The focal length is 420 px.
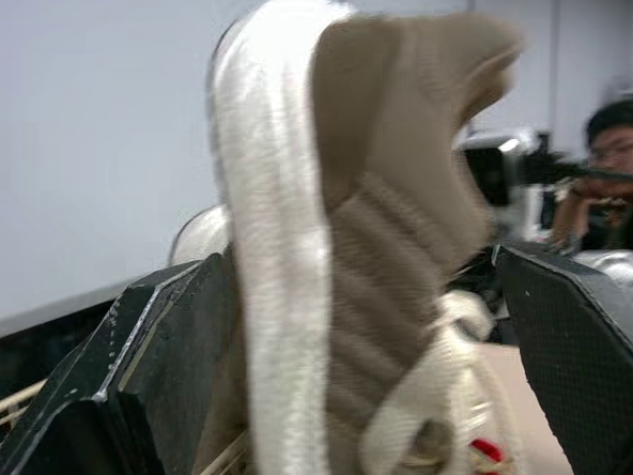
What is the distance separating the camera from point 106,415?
56 millimetres

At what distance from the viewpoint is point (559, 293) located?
75mm

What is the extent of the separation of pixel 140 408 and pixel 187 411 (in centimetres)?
1.8

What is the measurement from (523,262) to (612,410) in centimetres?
3.4

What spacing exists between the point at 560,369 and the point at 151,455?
2.75 inches

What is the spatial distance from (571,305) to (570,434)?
2.3 centimetres

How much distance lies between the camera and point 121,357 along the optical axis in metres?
0.060

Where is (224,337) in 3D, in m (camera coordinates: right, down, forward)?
(-0.022, 0.024, 0.100)

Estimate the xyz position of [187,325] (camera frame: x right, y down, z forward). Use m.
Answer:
(-0.023, 0.015, 0.074)

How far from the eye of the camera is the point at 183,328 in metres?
0.072

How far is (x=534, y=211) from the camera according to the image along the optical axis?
0.774ft

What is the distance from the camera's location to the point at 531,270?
0.280ft

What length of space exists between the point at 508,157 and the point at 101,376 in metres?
0.222

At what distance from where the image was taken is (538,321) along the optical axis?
83 mm

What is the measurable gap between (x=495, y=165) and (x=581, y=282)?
171 mm

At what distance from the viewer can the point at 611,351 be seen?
0.203 ft

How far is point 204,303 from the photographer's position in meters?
0.086

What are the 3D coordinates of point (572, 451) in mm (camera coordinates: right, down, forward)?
(45, 38, 73)
